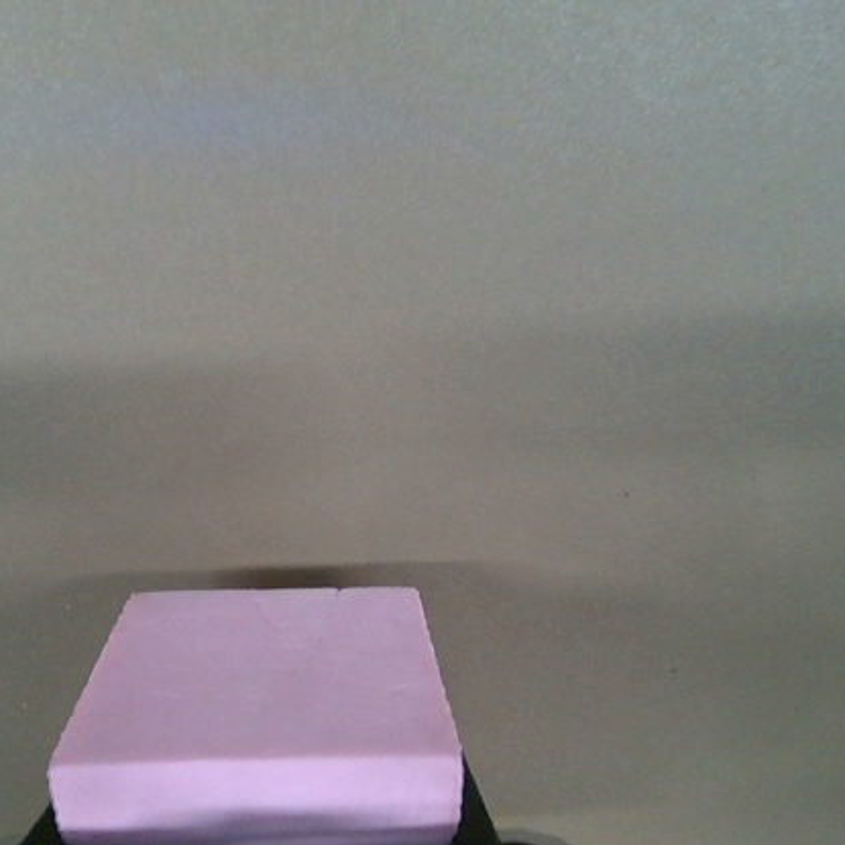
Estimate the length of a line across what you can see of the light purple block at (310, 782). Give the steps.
Actual span ≈ 6.2 cm
Endpoints: (51, 782), (461, 782)
Span in pixels = 461 - 51 = 410 px
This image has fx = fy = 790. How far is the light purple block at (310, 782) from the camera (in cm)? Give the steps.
Distance = focal length · actual span / span in pixels = 790 · 6.2 / 410 = 11.9 cm
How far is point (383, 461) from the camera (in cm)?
18.8
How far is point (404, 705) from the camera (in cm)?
13.0
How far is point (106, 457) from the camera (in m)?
0.188
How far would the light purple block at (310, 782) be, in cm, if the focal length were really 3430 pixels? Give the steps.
Distance = focal length · actual span / span in pixels = 3430 · 6.2 / 410 = 51.9 cm
